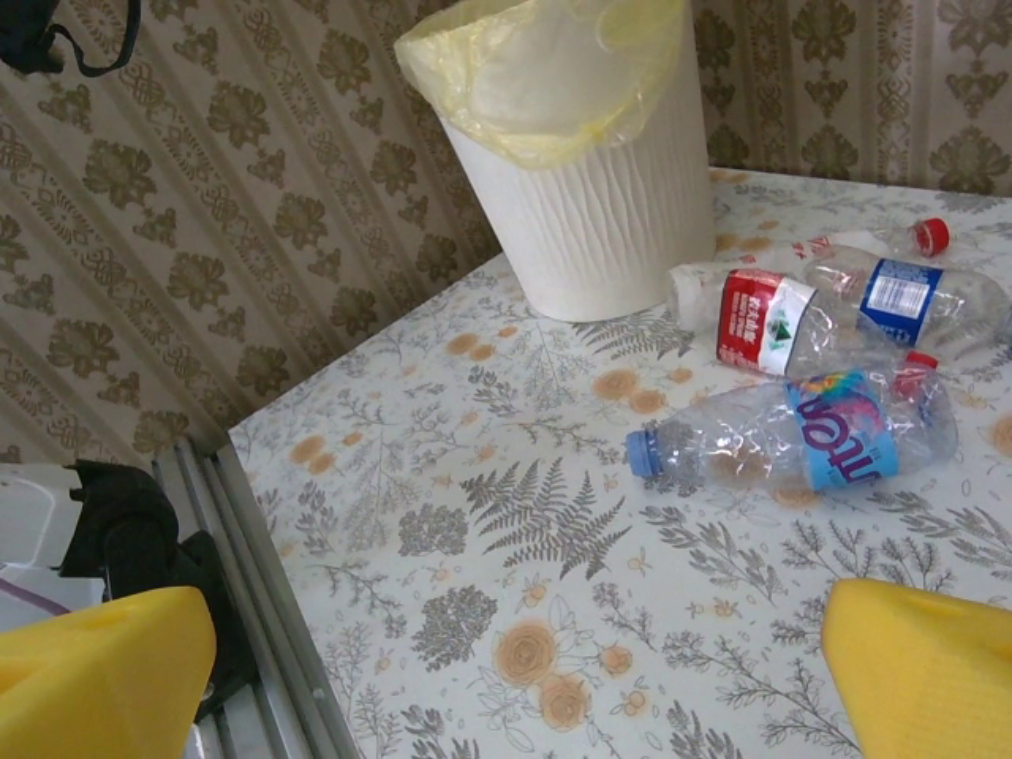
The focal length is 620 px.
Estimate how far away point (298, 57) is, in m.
0.70
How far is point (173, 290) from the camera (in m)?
0.71
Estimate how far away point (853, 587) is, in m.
0.09
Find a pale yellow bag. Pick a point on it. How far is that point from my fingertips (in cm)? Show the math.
Where the fingertips would meet: at (518, 614), depth ≈ 9.3 cm
Pale yellow bag: at (546, 71), depth ≈ 45.6 cm
Forward = object depth - fingertip depth = 45.6 - 9.3 = 36.3 cm
Right of the fingertips ≈ 2.5 cm
Down from the fingertips ≈ -26.4 cm
Distance = √(forward² + right² + down²) = √(36.3² + 2.5² + (-26.4)²) = 45.0 cm
